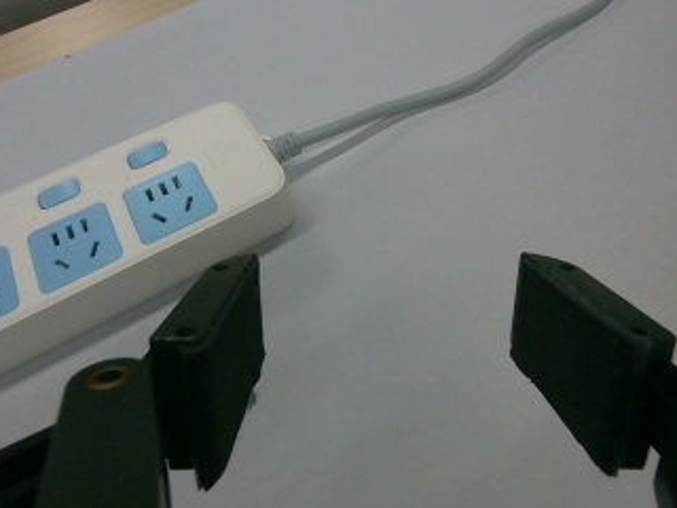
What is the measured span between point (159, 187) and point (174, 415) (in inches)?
6.06

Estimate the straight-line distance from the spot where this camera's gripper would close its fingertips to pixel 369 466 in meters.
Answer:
0.088

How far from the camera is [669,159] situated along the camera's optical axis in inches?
9.06

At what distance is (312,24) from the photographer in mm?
310

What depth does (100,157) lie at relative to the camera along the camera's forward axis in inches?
8.61

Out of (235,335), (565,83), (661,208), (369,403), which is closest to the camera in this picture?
(235,335)

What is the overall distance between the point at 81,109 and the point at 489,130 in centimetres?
24.2

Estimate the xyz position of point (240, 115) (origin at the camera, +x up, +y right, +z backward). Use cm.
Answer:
(6.8, -4.8, -22.6)

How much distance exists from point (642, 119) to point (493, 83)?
8.3 centimetres

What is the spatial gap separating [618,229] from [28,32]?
1.430 ft

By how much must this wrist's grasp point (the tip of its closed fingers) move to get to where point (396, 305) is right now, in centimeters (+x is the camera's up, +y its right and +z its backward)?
(-1.5, 1.3, -8.6)

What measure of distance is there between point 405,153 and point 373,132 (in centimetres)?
2.3

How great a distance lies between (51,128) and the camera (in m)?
0.275

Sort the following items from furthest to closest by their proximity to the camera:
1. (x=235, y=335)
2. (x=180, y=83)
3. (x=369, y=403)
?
(x=180, y=83)
(x=369, y=403)
(x=235, y=335)

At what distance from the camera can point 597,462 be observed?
75mm

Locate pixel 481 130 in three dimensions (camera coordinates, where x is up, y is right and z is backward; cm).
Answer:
(6.8, 7.8, -24.9)

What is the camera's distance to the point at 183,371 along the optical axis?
0.230 feet

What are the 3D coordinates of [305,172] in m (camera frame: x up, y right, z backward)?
(0.043, -0.017, -0.242)

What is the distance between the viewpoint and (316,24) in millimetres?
310

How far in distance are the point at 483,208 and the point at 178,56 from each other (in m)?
0.220

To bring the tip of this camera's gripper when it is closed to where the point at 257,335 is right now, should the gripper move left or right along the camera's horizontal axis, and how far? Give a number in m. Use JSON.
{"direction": "left", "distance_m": 0.030}

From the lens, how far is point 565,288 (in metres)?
0.083

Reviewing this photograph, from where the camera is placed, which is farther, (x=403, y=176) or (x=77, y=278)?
(x=403, y=176)

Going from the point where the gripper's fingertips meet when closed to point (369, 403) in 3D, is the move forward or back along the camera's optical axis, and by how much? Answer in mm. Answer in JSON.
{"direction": "forward", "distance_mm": 65}

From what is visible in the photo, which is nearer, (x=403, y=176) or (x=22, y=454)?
(x=22, y=454)

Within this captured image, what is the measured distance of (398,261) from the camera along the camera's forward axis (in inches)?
8.27

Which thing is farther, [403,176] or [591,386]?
[403,176]
